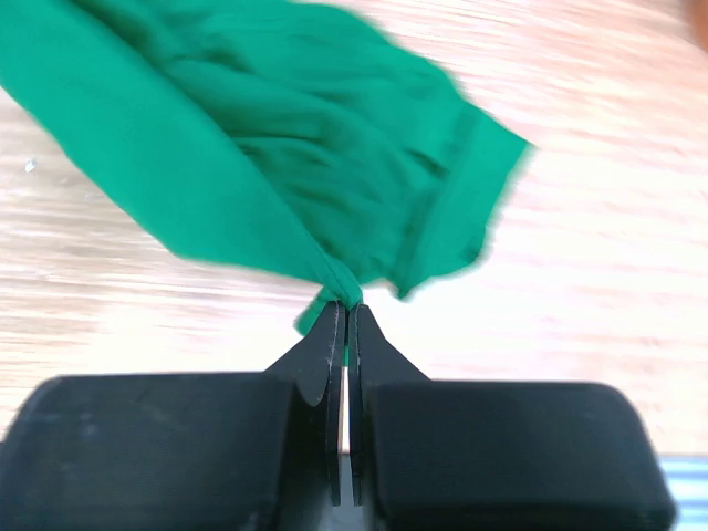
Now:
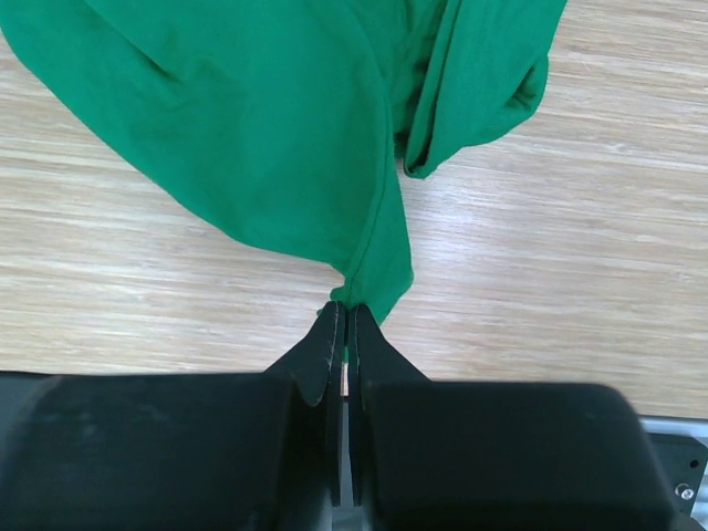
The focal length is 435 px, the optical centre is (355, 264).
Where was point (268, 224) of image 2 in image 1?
hidden
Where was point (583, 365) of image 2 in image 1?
hidden
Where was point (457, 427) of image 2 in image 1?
on the gripper
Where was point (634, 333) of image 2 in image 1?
hidden
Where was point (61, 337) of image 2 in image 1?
hidden
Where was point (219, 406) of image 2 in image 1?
on the gripper
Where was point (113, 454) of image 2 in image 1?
on the gripper
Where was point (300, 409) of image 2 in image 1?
on the gripper
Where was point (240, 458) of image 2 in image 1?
on the gripper
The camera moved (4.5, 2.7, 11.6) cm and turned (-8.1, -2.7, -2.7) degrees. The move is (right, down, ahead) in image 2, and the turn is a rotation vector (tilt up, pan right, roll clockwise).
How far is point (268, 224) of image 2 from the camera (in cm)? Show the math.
In image 1: hidden, so can't triangulate
Depth ~ 23.5 cm
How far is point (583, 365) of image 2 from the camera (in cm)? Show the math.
In image 1: hidden, so can't triangulate
Depth ~ 28.6 cm
